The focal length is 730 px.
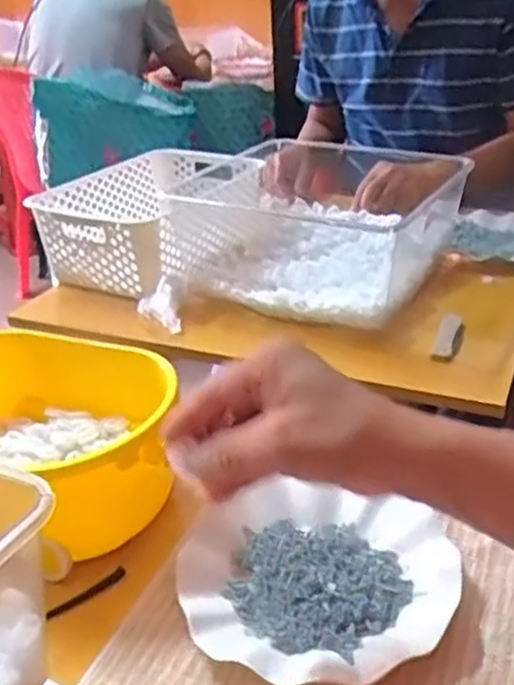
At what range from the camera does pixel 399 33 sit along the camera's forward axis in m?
1.282

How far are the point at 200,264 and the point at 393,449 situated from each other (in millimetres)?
645

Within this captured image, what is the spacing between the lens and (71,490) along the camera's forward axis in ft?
1.610

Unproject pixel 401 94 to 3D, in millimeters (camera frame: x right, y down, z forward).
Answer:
(261, -447, 1313)

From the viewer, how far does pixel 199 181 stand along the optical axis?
3.753 feet

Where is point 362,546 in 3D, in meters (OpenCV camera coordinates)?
(0.075, 0.144, 0.514)

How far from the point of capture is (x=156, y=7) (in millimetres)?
1916

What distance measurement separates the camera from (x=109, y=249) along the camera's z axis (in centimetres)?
90.8

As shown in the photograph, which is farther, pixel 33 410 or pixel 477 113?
pixel 477 113

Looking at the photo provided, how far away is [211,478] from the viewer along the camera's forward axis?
39.3 centimetres

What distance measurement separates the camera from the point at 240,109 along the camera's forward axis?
1.764 m

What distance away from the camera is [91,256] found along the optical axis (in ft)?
3.055

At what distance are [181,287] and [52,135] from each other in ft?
3.116

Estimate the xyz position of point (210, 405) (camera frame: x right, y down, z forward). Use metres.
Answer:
(-0.025, 0.035, 0.404)

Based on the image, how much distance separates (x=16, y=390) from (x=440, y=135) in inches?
37.99

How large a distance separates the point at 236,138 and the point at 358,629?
5.030 feet

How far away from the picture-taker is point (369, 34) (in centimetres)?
128.2

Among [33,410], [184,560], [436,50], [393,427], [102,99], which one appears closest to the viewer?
[393,427]

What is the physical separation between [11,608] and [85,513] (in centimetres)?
8.5

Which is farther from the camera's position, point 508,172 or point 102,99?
point 102,99

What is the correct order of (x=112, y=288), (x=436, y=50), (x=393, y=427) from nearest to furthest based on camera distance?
1. (x=393, y=427)
2. (x=112, y=288)
3. (x=436, y=50)

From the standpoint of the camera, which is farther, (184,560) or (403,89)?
(403,89)

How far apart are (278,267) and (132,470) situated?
52.5 cm
